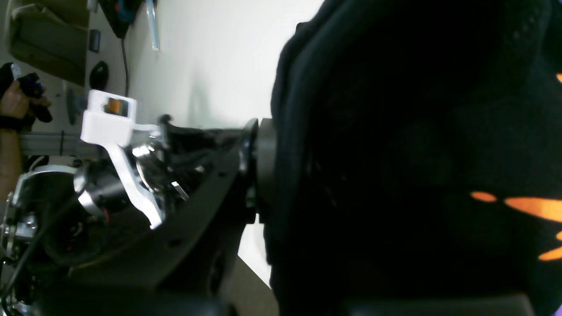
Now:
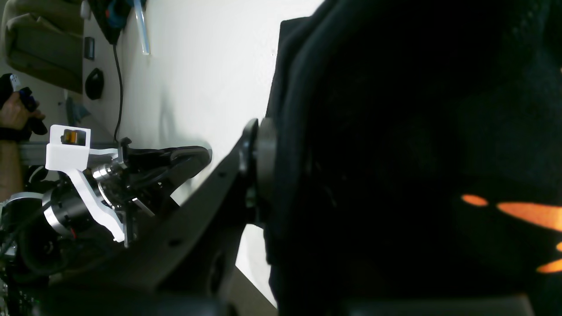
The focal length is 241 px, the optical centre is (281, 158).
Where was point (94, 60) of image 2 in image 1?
[99, 53]
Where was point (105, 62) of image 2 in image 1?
[111, 55]
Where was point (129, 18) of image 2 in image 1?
[138, 13]
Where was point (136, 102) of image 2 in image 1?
[142, 96]
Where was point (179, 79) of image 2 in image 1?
[188, 75]
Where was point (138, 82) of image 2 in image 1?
[145, 76]
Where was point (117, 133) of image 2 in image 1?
hidden
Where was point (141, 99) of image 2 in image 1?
[147, 93]
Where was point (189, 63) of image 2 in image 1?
[199, 60]
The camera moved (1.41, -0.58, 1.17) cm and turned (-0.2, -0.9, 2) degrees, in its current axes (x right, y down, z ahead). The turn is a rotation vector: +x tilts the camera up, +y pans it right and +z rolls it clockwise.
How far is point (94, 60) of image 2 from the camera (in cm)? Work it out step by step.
In image 1: (99, 53)
Lens distortion: small
With the camera's turn undone = (99, 53) rotated by (0.2, 0.9, -2) degrees = (101, 60)
Shift in x = 101 - 94 = 7 px, too small to triangulate
Estimated depth ≈ 79.6 cm
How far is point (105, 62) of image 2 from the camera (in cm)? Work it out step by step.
In image 1: (111, 55)
Lens distortion: small
With the camera's turn undone = (111, 55) rotated by (0.2, 0.9, -2) degrees = (113, 61)
Shift in x = 113 - 105 = 8 px, too small to triangulate
Estimated depth ≈ 69.9 cm
